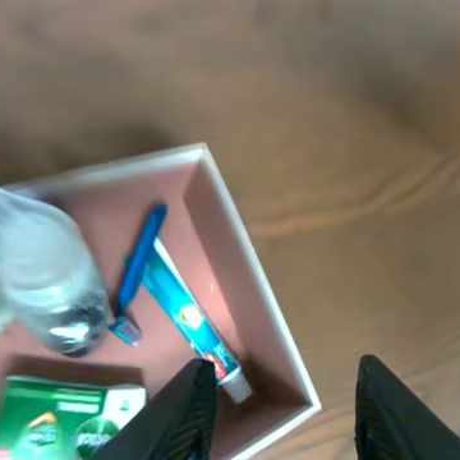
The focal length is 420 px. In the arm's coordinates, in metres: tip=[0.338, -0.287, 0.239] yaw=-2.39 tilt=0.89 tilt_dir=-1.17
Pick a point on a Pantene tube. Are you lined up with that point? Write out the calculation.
Pantene tube: pixel (162, 281)
Going straight down, the gripper lands at: (143, 383)
Offset right in the picture ≈ 0.005 m
Offset up in the picture ≈ 0.074 m
Picture right, in the arm's axes = (cos(yaw), sin(yaw)) = (cos(-2.39), sin(-2.39)) = (-0.731, -0.683)
Picture up, in the arm's axes = (-sin(yaw), cos(yaw)) = (0.683, -0.731)
Move = offset right × picture right + offset up × picture up = 0.005 × (-0.731, -0.683) + 0.074 × (0.683, -0.731) = (0.047, -0.058) m
Goal = tip + move = (0.338, -0.287) + (0.047, -0.058) = (0.385, -0.345) m
Length of the move = √(0.047² + (-0.058)²) = 0.075 m
Lined up (within 0.02 m)? 0.075 ≥ 0.02, so no
